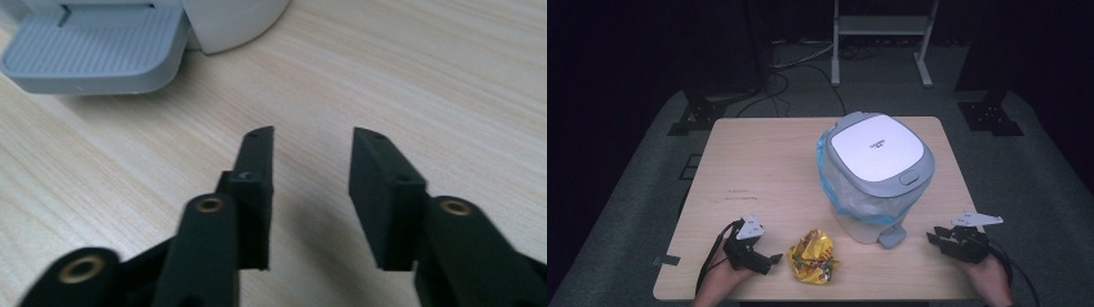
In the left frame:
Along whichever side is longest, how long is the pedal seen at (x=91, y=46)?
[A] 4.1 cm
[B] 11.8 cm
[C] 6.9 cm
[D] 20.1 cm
C
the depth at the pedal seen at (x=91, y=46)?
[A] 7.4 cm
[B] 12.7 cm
B
